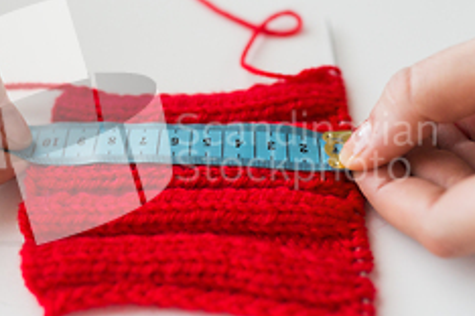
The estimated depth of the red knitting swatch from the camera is 23.6 cm.
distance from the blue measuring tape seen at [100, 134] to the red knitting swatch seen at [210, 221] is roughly 4.5 cm
